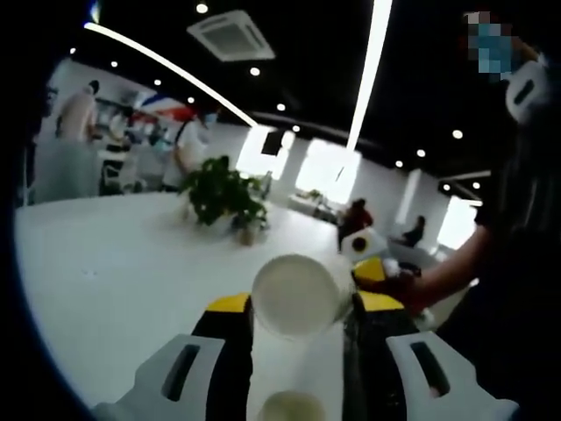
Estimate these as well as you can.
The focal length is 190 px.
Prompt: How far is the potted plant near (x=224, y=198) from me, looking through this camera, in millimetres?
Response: The range from the camera to the potted plant near (x=224, y=198) is 675 mm.

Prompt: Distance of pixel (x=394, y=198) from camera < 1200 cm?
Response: yep

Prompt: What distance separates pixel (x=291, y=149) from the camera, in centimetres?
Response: The estimated depth of pixel (x=291, y=149) from the camera is 532.8 cm.

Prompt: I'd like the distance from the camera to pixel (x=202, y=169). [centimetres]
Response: The camera is separated from pixel (x=202, y=169) by 67.6 cm.

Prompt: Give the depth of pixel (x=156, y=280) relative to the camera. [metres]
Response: The distance from the camera to pixel (x=156, y=280) is 0.344 m.

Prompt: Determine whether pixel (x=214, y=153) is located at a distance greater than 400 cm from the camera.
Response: yep

